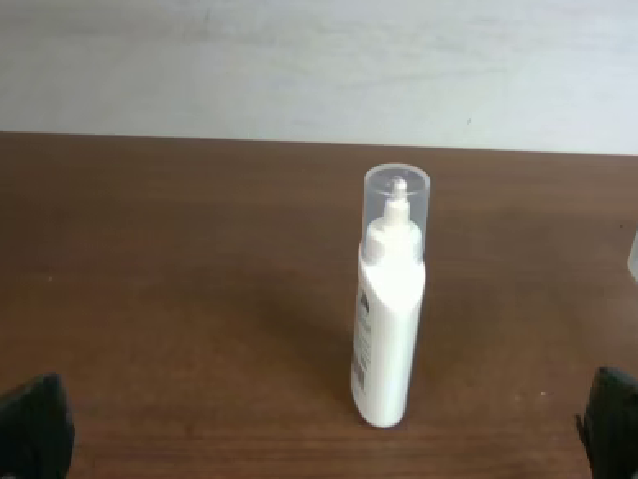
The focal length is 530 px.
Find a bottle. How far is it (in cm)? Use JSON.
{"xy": [391, 268], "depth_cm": 24.5}
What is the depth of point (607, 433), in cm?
8.8
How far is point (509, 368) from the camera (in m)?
0.33
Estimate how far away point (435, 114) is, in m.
0.60
